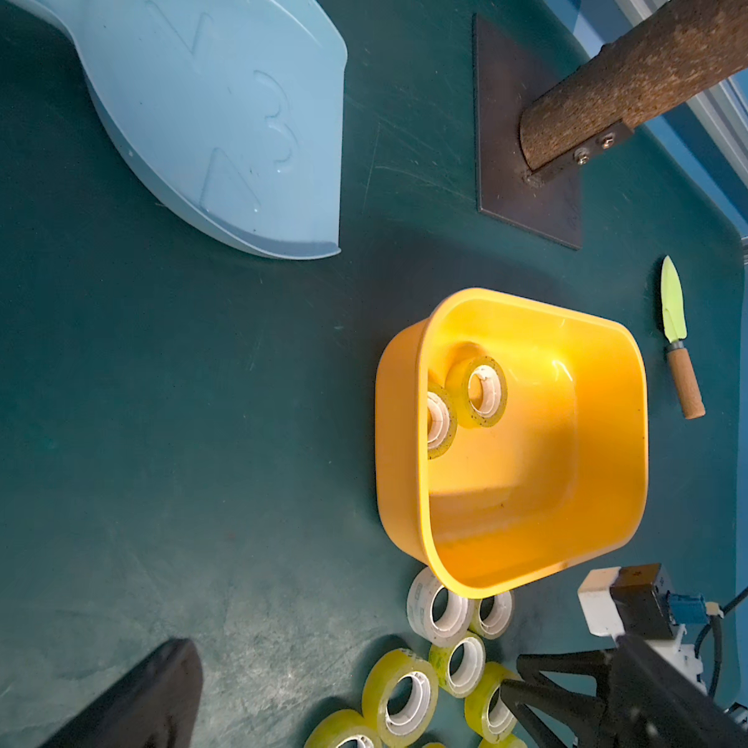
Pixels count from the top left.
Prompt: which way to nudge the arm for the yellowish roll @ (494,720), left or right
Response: right

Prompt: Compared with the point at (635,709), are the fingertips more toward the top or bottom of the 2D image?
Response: top

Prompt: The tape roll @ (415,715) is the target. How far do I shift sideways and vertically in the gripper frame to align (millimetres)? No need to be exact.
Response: right by 6 millimeters / down by 198 millimeters

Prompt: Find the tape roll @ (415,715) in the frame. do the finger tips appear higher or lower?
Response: higher

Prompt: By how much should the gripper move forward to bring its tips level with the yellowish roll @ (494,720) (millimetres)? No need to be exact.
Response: 115 millimeters

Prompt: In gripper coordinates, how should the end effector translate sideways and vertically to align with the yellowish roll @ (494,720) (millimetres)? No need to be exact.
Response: right by 66 millimeters / down by 253 millimeters

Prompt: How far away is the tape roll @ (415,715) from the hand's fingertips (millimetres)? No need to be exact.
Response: 218 millimeters

